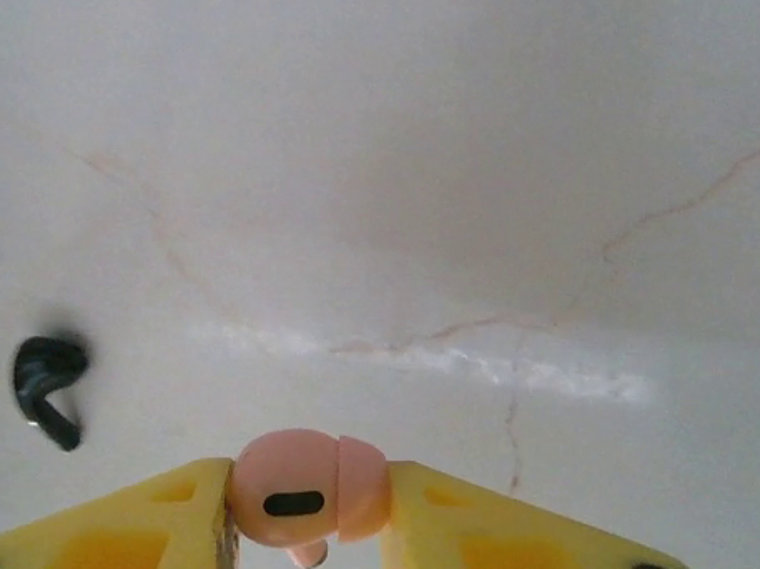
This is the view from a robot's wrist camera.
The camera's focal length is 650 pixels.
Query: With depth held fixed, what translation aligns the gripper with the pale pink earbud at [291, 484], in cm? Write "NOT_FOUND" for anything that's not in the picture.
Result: Shift it 0.3 centimetres left and 1.3 centimetres up.
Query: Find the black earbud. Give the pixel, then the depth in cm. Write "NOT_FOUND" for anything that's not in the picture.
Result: [49, 385], 14.9 centimetres
